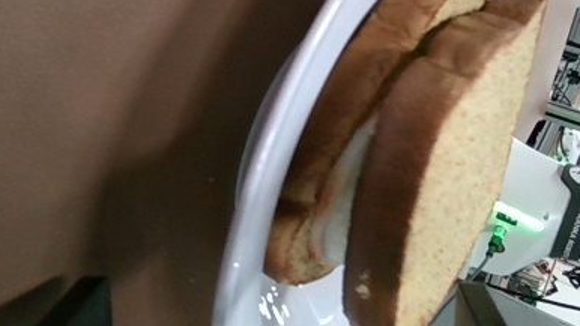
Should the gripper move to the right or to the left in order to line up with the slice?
right
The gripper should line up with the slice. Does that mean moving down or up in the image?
up
